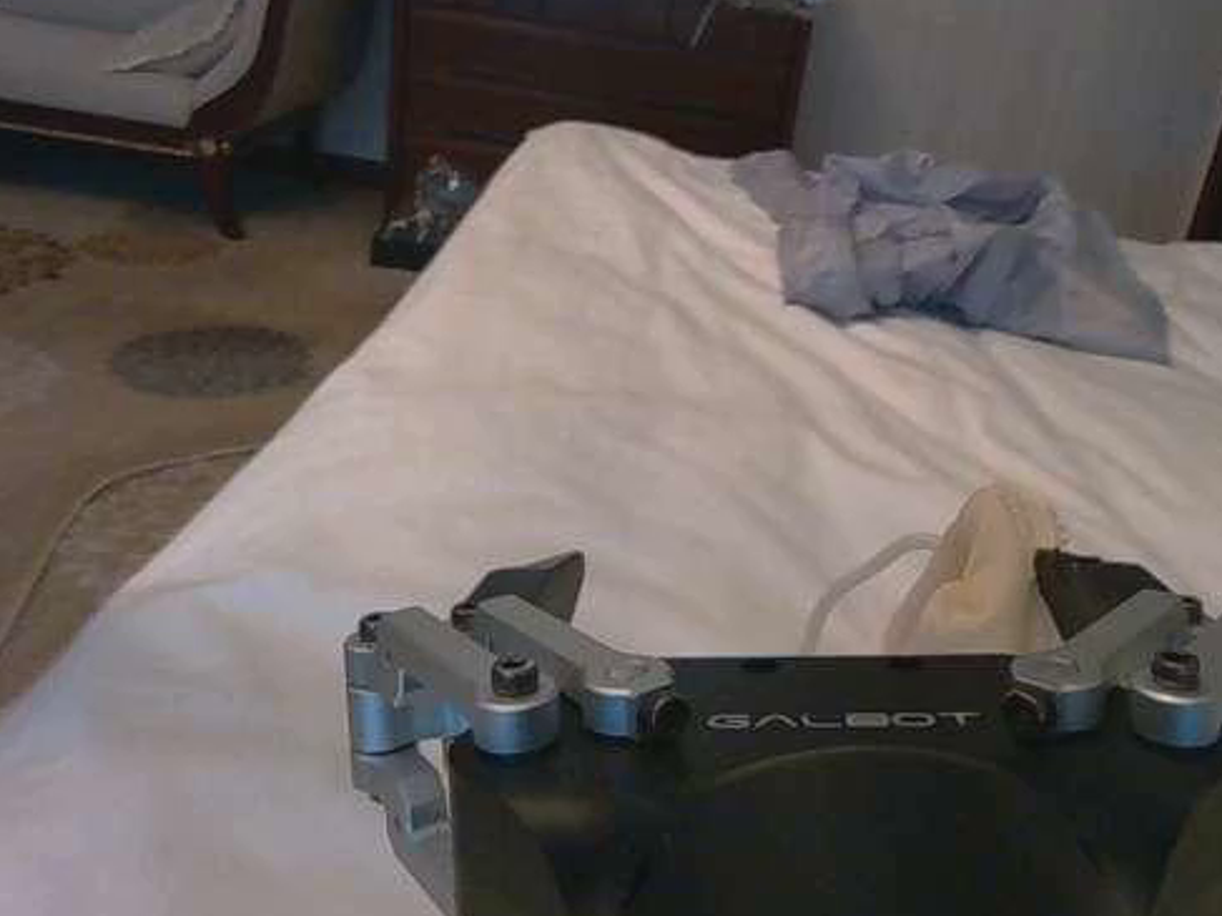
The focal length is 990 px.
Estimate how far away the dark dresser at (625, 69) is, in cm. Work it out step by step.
Actual size ≈ 114.8 cm
Endpoints: (393, 63), (802, 74)
Size in the image = √((802 - 393)² + (74 - 63)²) = 409 px
Distance = focal length · actual size / size in the image = 990 · 114.8 / 409 = 277.9 cm
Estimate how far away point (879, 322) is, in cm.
89.4
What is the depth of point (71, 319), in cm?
203.1
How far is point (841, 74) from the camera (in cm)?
335.9
